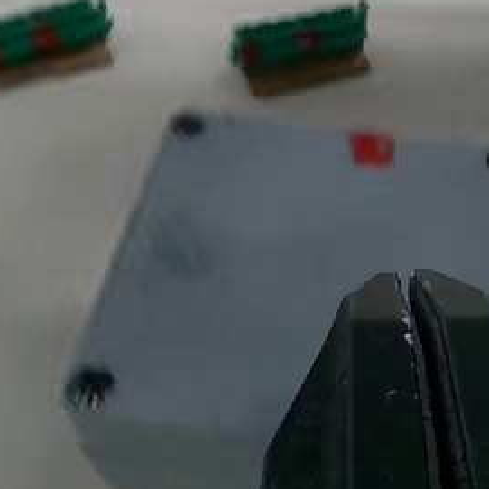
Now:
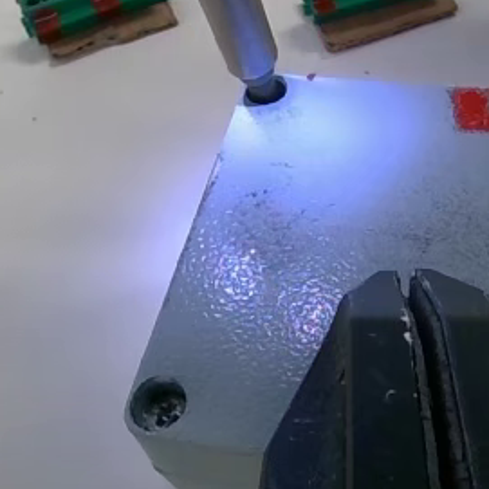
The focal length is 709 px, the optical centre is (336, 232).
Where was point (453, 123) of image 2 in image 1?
[350, 159]
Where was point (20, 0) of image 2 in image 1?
out of view
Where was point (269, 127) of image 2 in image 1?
[192, 157]
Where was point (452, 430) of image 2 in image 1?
on the gripper
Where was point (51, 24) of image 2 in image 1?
out of view
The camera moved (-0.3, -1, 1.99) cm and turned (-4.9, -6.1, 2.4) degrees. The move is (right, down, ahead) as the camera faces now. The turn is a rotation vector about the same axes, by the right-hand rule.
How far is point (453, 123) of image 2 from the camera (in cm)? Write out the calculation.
In image 1: (350, 159)
Lens distortion: small
With the camera's turn undone = (350, 159) rotated by (4.9, 6.1, -2.4) degrees = (422, 94)
Shift in x = 422 - 453 = -31 px
Pixels from centre = 422 - 336 = 86 px
Depth = (focal length * move right - pixels from centre * move ahead) / shift = (709 * (-0.3) - 86 * 1.99) / (-31) = (-212.7 - 171.14) / (-31) = -383.84 / (-31) = 12.4 cm
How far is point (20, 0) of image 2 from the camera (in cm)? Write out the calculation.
In image 1: out of view, so can't triangulate
Depth ~ 21.0 cm
